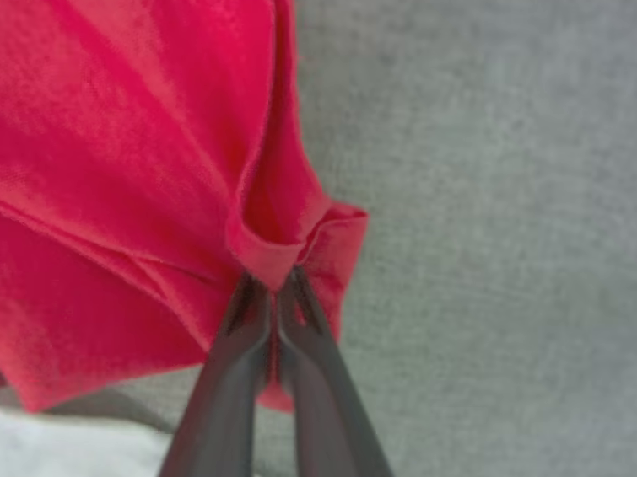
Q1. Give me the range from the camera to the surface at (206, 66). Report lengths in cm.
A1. 8.5 centimetres

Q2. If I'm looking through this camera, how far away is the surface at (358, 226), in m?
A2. 0.098 metres

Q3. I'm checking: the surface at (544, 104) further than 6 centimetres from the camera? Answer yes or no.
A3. yes

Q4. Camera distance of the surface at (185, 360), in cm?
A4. 10.5 centimetres

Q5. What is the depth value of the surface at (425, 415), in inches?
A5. 4.9 inches

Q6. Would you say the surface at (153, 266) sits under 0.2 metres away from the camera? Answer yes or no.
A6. yes

